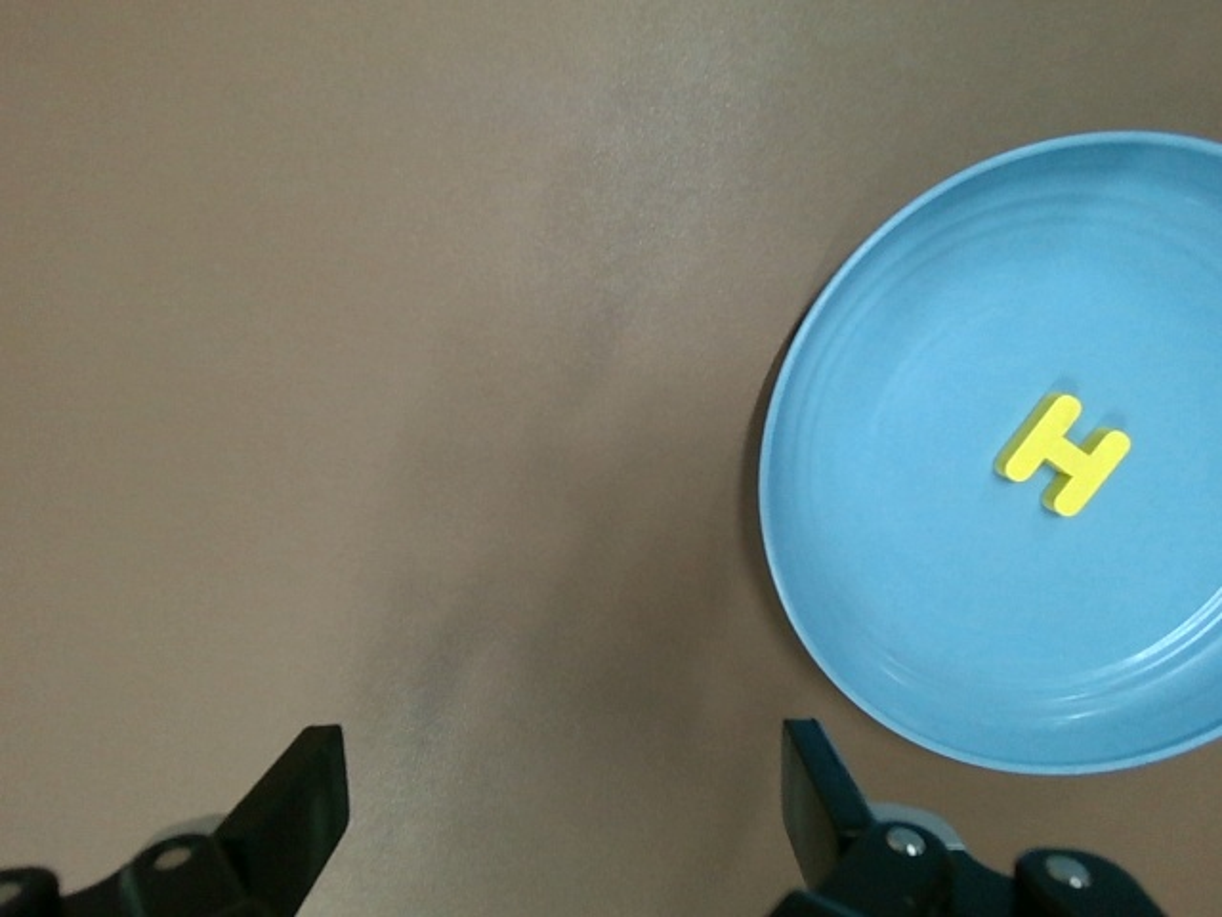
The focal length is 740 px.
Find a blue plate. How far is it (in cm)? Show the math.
Pixel: (1016, 635)
Edges: (990, 161), (990, 765)
Size in the image = 765 - 161 = 604 px
Physical size ≈ 18.8 cm
Distance = focal length * physical size / size in the image = 740 * 18.8 / 604 = 23.0 cm
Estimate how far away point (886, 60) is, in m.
0.227
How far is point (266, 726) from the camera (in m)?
0.270
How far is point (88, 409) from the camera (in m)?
0.252
